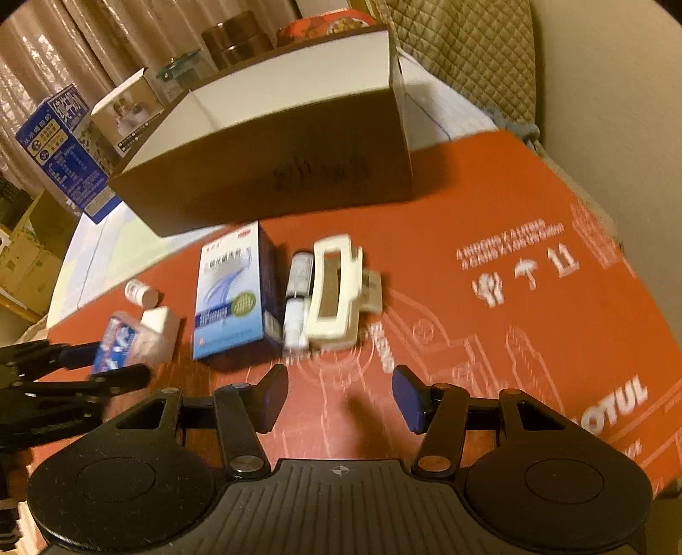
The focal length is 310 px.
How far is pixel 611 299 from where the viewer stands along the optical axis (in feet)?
0.61

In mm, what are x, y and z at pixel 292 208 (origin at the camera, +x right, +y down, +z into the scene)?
(-50, -91, 320)

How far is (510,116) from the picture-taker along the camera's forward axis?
0.67 meters

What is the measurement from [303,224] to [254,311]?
126 mm

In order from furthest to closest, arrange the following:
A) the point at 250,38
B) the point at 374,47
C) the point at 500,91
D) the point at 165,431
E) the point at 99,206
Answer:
the point at 500,91
the point at 99,206
the point at 250,38
the point at 374,47
the point at 165,431

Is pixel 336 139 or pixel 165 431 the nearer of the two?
pixel 165 431

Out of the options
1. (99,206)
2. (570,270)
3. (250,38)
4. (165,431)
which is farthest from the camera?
(99,206)

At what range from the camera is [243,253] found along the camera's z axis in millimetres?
264

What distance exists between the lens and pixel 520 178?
0.27 metres

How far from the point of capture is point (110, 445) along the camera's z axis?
0.05 meters

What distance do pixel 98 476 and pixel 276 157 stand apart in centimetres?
27.0

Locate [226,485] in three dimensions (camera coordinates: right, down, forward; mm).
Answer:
(-22, 37, 52)

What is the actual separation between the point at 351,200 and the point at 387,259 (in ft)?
0.25

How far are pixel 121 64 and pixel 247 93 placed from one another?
3.801ft

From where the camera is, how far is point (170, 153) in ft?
0.84

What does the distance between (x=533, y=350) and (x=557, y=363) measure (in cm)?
2.1

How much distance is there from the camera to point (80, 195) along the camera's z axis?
44.4 cm

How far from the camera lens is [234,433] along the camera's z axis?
6.8 cm

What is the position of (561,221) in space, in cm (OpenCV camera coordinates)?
(19.9, -6.7, 23.2)

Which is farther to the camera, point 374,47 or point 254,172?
point 374,47

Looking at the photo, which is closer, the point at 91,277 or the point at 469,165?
the point at 469,165

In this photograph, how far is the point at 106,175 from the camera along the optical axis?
0.46 m

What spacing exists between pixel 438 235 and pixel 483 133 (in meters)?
0.17
